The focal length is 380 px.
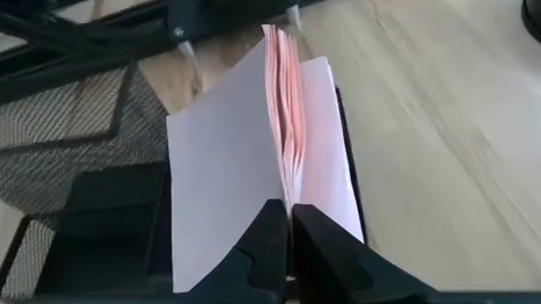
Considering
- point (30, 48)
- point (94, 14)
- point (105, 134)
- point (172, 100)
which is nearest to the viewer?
point (105, 134)

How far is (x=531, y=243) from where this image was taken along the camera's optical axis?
0.639 ft

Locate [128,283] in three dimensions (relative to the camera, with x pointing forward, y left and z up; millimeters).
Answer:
(219, 84, -78)

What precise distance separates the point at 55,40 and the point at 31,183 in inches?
7.37

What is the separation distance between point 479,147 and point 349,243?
0.193m

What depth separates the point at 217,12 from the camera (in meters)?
0.340

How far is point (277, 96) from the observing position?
0.415ft

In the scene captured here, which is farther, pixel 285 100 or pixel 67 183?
pixel 67 183

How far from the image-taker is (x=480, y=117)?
9.67 inches

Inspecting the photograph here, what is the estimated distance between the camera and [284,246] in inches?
2.97

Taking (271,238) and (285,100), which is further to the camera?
(285,100)

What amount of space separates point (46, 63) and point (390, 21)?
1.115ft

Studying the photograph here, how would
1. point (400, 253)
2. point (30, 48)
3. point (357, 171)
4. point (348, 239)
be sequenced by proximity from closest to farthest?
point (348, 239)
point (400, 253)
point (357, 171)
point (30, 48)

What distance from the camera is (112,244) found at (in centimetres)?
24.0

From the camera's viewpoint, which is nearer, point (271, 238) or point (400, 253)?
point (271, 238)

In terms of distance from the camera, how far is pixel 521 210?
0.674 feet

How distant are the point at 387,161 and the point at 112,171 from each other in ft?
0.543

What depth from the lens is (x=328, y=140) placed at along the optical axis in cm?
14.7

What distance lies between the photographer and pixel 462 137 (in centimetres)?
24.0

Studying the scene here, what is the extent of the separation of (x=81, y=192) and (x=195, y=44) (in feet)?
0.649

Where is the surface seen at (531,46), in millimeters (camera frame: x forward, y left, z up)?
(272, -186, 75)

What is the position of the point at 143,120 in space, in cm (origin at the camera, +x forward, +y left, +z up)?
(19.4, 6.7, 1.7)

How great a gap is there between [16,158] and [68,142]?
0.118 feet
